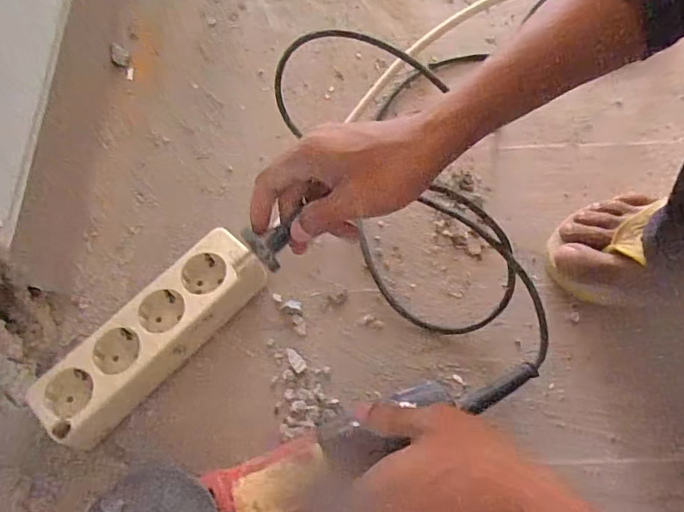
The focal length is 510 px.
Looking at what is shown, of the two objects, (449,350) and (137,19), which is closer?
(449,350)

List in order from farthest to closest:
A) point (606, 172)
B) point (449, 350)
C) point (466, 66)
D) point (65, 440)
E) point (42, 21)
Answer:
point (42, 21) > point (466, 66) > point (606, 172) > point (449, 350) > point (65, 440)

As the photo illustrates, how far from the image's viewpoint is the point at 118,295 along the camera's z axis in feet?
1.543

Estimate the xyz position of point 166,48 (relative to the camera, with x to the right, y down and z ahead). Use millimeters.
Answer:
(-201, -238, 589)

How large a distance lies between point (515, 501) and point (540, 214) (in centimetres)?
30.1

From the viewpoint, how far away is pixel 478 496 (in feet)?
0.917

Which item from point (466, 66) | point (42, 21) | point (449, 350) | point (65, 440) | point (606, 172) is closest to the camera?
point (65, 440)

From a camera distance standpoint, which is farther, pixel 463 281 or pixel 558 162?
pixel 558 162

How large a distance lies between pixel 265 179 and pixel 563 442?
31.2 cm

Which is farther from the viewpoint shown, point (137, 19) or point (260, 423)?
point (137, 19)

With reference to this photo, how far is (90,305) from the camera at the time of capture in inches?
18.32

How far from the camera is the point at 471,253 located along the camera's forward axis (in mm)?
476

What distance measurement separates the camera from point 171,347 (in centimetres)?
41.2

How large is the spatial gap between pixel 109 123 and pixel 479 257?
0.406 m

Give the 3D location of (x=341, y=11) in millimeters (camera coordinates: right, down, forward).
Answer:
(-1, -291, 613)

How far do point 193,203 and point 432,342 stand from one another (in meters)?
0.268

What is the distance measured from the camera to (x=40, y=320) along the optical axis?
45.4 centimetres

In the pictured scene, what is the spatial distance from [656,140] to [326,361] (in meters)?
0.402

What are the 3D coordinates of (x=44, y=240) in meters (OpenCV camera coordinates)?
(-0.284, -0.014, 0.492)

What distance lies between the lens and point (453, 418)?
0.304 m

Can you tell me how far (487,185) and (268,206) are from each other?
0.821 ft

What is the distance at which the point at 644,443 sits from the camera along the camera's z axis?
1.350 ft

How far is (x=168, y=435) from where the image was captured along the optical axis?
0.422m
